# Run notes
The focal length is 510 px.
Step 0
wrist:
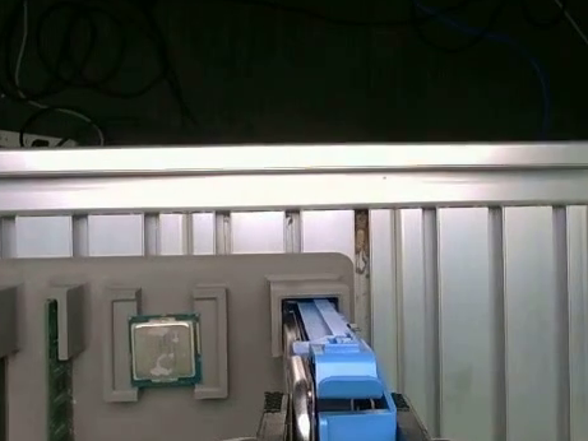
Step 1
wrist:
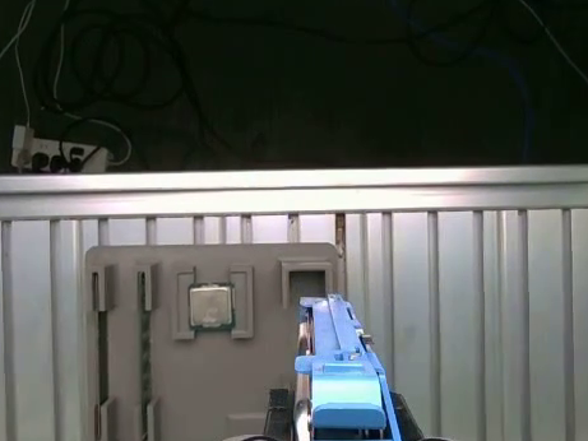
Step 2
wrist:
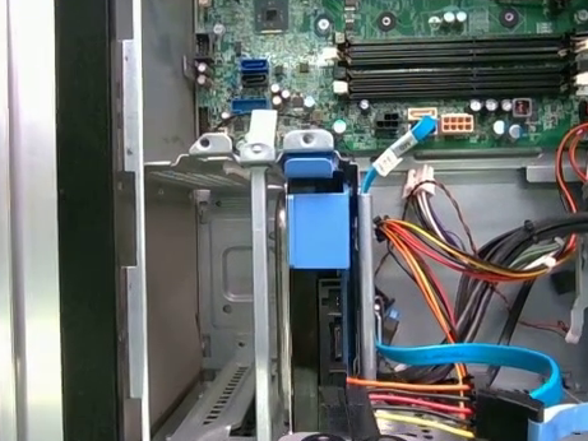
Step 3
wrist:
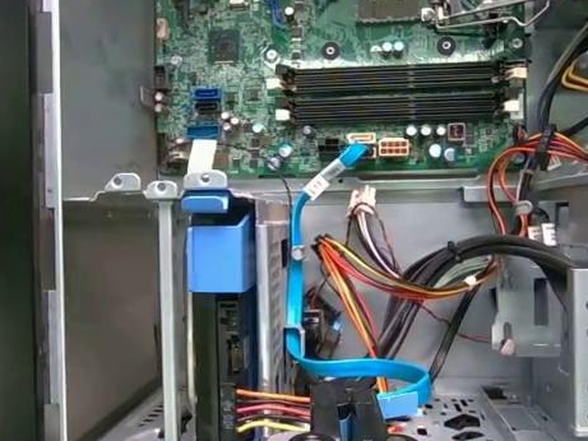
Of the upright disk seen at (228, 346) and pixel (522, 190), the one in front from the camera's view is the upright disk seen at (228, 346).
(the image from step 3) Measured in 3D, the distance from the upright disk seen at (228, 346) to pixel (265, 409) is three centimetres.
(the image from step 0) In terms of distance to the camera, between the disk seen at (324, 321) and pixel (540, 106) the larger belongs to pixel (540, 106).
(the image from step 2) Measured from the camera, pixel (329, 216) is eighteen centimetres away.
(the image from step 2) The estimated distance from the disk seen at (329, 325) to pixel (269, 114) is thirteen centimetres.
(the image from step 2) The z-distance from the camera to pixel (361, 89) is thirty-one centimetres.
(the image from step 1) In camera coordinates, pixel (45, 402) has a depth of forty-three centimetres.
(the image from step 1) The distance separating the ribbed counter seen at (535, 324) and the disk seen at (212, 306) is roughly twenty-eight centimetres.
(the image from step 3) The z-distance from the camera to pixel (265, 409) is twenty centimetres.
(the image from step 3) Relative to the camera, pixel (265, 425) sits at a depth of twenty centimetres.
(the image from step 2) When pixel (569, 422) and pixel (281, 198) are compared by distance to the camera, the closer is pixel (569, 422).
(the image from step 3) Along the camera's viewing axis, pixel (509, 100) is thirty centimetres out.
